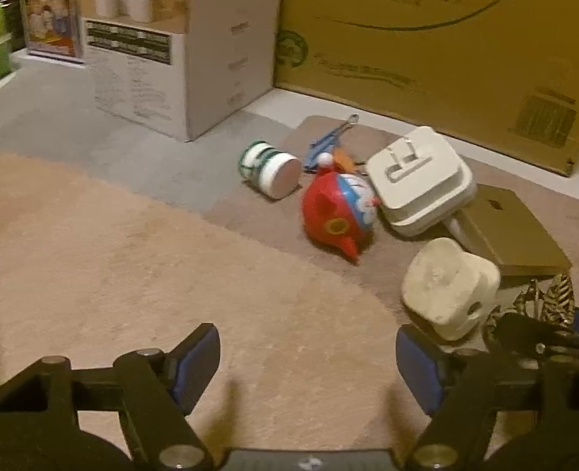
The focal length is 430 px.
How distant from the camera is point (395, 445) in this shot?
17.7 cm

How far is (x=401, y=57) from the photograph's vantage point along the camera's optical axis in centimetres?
35.8

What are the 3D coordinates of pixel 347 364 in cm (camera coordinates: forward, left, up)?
(20.8, -2.8, -6.4)

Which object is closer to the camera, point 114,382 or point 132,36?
point 114,382

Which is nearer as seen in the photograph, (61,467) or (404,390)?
(61,467)

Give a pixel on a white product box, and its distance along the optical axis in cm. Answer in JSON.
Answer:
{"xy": [186, 15], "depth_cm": 26.8}

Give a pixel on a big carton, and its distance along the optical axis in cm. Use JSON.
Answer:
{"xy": [437, 3], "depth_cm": 31.2}

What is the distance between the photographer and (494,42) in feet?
1.025

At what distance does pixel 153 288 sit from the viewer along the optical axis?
23.1 centimetres

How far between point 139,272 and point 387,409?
15.3cm

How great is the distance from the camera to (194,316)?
221mm

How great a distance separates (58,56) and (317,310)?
45.9 centimetres

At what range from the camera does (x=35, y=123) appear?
34.8 centimetres

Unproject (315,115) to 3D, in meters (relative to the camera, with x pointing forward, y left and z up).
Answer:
(0.390, -0.024, 0.111)

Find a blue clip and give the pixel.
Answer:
[329,138]

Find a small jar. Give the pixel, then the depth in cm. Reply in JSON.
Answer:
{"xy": [268, 166], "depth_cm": 28.0}

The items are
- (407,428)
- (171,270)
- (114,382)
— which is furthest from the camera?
(171,270)

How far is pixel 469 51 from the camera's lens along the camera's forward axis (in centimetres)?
32.8

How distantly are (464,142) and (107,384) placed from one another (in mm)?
380

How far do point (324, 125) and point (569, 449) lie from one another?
1.146ft

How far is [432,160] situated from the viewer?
262 mm
